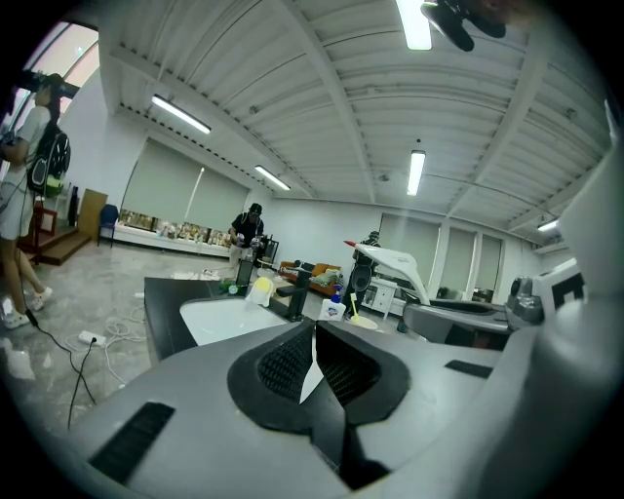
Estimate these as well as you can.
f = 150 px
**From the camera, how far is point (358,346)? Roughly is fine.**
Depth: 6cm.

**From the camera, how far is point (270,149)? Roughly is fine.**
Depth: 275cm.

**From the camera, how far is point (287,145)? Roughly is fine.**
Depth: 254cm.

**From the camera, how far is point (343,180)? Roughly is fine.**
Depth: 340cm.

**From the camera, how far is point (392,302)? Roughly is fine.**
Depth: 302cm.

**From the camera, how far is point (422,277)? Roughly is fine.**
Depth: 312cm.

